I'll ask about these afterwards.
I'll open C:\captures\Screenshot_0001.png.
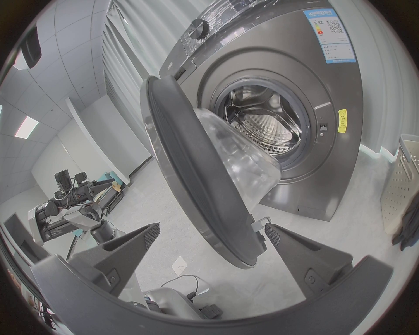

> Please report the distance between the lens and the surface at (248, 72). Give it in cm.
21.7 centimetres.
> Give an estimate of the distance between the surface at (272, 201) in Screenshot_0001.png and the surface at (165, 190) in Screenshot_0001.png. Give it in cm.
120.4 centimetres.
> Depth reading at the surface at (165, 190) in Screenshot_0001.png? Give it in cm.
134.9 centimetres.
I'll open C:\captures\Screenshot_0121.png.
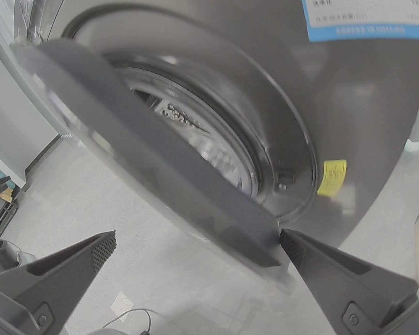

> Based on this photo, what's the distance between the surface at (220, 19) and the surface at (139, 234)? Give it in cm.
87.6 centimetres.
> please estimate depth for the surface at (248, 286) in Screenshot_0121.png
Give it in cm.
50.4 centimetres.
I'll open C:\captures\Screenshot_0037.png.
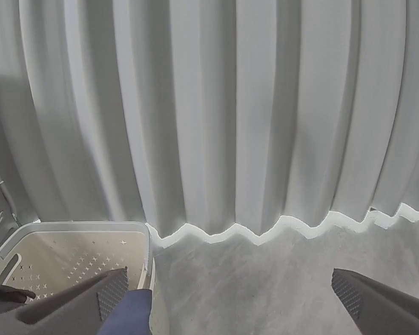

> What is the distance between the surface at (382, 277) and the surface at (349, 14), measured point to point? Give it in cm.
90.2 centimetres.
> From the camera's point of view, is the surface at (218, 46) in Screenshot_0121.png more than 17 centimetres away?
No.
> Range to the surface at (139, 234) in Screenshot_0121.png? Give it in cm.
78.2 centimetres.
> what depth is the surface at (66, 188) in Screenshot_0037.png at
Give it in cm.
82.2 centimetres.
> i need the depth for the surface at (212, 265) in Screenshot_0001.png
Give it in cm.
47.5 centimetres.
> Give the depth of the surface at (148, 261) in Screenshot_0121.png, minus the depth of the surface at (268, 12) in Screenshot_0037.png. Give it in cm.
13.9 centimetres.
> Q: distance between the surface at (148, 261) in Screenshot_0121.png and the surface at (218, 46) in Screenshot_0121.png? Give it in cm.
78.9 centimetres.
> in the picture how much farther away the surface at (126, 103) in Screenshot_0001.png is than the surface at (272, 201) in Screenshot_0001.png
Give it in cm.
119.8 centimetres.
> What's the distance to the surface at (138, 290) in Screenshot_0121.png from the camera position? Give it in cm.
60.0 centimetres.
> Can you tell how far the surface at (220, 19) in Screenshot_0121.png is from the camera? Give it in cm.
7.7 centimetres.
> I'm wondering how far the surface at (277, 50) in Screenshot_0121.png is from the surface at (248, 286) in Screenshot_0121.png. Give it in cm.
61.5 centimetres.
